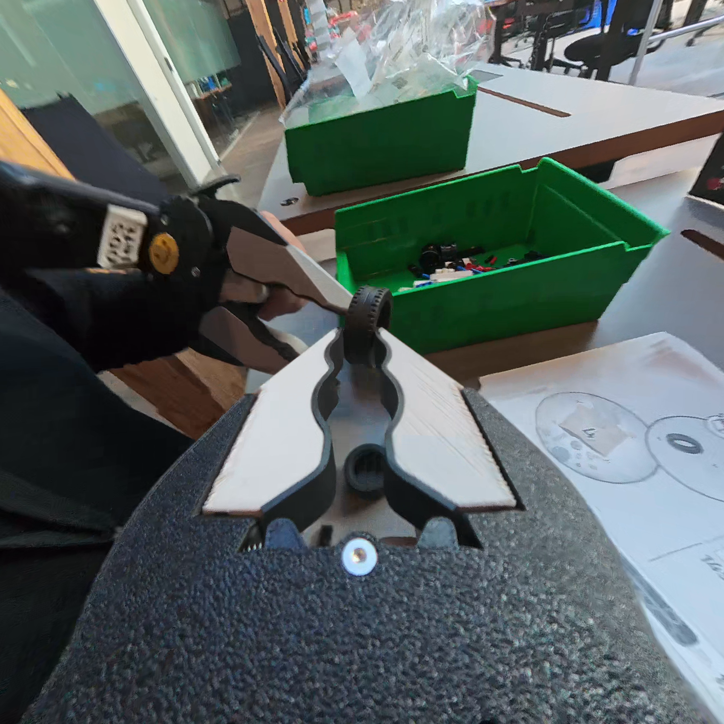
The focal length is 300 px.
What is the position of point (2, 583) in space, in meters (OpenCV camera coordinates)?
(-0.196, 0.121, 0.166)

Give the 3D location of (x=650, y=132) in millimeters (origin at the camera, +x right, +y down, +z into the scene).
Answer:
(430, -341, 453)

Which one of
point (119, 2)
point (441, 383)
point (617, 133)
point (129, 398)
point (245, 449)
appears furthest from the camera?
point (119, 2)

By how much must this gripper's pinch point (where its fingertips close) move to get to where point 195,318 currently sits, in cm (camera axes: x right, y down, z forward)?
(-10.9, -1.4, 4.7)

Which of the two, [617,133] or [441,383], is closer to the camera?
[441,383]

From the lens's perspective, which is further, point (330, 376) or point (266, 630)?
point (330, 376)

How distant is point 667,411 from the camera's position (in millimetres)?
247

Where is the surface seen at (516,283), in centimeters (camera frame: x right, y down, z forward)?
(13.9, -7.0, 27.3)

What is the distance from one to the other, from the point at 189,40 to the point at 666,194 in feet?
21.91

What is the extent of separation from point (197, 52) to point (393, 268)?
6626 millimetres

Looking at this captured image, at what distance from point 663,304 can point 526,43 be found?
17.875ft

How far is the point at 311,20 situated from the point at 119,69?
1971mm

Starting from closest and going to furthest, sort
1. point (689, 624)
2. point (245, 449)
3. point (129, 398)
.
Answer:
point (245, 449) < point (689, 624) < point (129, 398)

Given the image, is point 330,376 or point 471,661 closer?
point 471,661

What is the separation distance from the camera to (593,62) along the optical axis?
2.31 m

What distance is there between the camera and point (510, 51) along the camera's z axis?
3759 mm

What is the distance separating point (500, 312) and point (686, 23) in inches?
210.71

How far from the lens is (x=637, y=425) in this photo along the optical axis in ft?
0.80

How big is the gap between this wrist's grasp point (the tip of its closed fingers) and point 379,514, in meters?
0.17

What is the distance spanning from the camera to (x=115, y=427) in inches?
10.08

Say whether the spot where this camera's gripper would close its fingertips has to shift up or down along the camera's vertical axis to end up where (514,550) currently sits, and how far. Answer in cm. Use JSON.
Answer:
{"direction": "down", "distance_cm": 4.9}

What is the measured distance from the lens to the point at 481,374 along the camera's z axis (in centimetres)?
31.8

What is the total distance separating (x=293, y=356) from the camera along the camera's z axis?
0.617 feet

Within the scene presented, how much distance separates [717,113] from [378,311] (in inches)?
26.91

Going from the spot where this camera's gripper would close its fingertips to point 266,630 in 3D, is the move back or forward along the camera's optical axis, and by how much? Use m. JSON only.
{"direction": "back", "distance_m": 0.109}

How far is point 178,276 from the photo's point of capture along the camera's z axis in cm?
19.9

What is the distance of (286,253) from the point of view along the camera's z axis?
0.567ft
